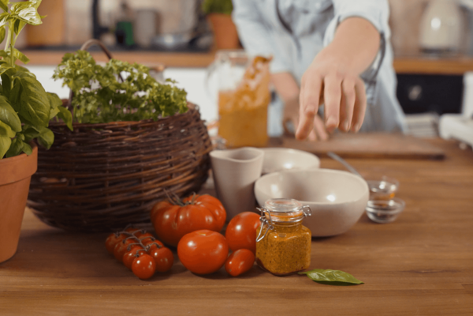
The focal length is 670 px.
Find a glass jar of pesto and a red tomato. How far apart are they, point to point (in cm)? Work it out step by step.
Glass jar of pesto: pixel (283, 237), depth: about 81.2 cm
Red tomato: pixel (187, 217), depth: about 87.0 cm
Gap across the image: about 12.2 cm
Depth gap = 87.0 - 81.2 = 5.8 cm
Distance = sqrt(gap across the image^2 + depth gap^2) = sqrt(12.2^2 + 5.8^2) = 13.5 cm
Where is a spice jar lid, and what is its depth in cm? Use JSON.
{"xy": [284, 210], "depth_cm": 81.1}
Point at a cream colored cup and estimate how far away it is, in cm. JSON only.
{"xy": [236, 178], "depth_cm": 95.7}
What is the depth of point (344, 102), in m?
0.891
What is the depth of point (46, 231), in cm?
95.0
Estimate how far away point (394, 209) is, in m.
0.983
